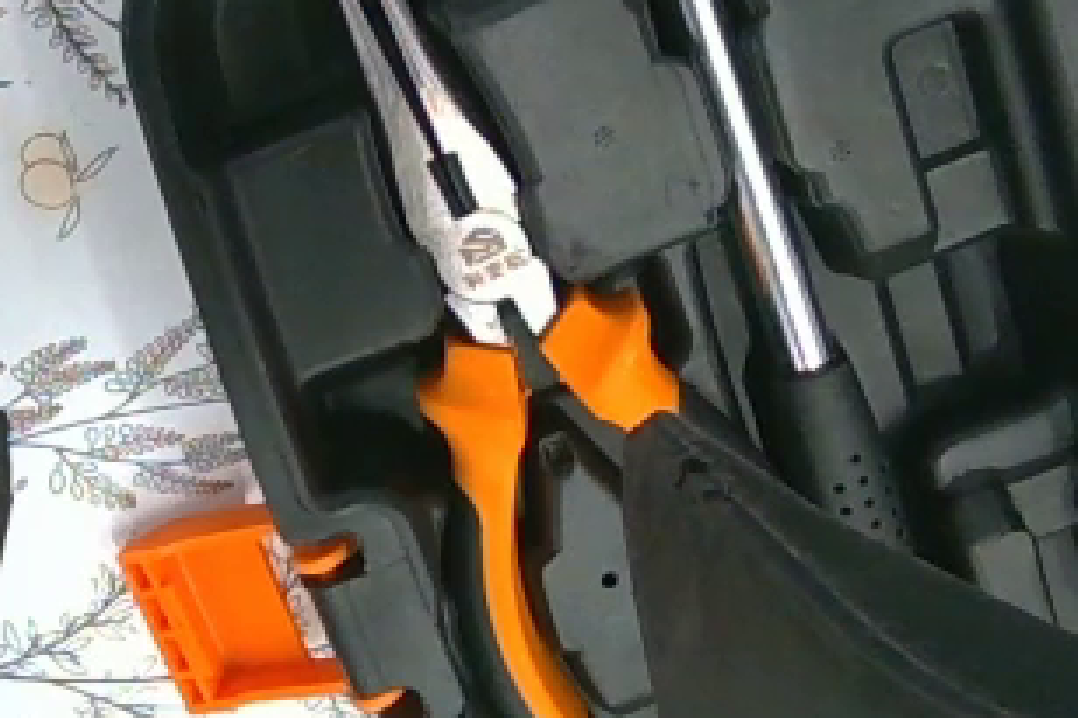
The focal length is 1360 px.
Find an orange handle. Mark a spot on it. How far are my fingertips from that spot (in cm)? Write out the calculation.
Where the fingertips would meet: pixel (309, 440), depth ≈ 14.9 cm
Orange handle: pixel (596, 341), depth ≈ 22.3 cm
Ahead = object depth - fingertip depth = 22.3 - 14.9 = 7.4 cm
Right of the fingertips ≈ 4.5 cm
Down from the fingertips ≈ -0.7 cm
Straight-line distance = √(ahead² + right² + down²) = √(7.4² + 4.5² + (-0.7)²) = 8.7 cm
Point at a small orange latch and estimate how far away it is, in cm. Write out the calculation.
Pixel: (201, 576)
Edges: (165, 654), (285, 597)
Apparent size = √((285 - 165)² + (654 - 597)²) = 133 px
Actual size ≈ 2.6 cm
Distance from the camera = focal length · actual size / apparent size = 1360 · 2.6 / 133 = 26.6 cm
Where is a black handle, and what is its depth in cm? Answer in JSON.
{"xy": [820, 436], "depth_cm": 23.4}
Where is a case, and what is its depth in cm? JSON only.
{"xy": [1002, 78], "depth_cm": 21.8}
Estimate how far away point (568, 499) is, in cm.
23.8
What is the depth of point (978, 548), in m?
0.238
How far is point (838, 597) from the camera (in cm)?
9.2
